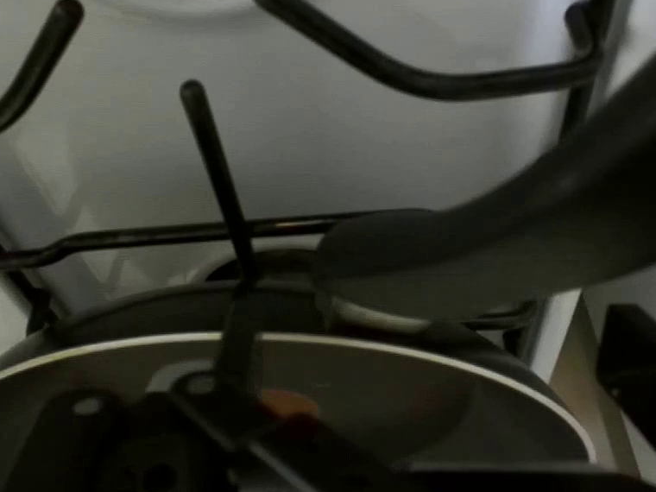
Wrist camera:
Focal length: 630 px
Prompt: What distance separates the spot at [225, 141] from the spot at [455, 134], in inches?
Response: 3.2 in

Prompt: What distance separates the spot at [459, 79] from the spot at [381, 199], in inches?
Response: 3.7 in

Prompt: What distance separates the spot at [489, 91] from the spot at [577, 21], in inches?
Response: 1.7 in

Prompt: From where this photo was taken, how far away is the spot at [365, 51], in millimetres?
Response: 152 mm

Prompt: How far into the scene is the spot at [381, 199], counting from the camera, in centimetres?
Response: 25.0 cm

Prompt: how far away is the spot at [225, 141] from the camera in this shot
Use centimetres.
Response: 22.6 cm

